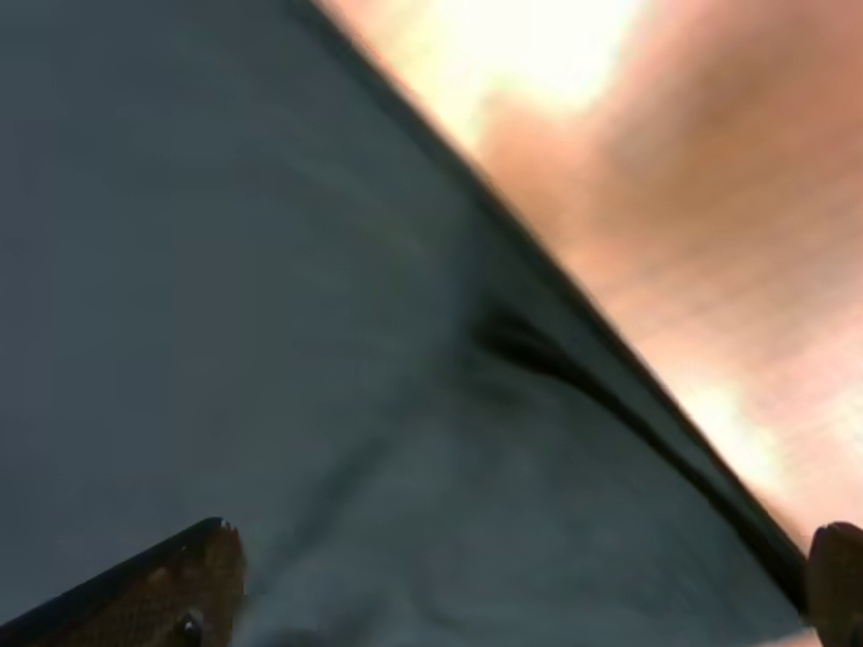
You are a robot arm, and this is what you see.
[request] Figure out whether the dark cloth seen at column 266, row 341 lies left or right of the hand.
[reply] Left.
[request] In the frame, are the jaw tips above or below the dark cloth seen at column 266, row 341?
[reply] Below.
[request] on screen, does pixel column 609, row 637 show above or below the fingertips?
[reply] Below.
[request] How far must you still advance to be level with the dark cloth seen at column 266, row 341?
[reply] 11.6 cm.
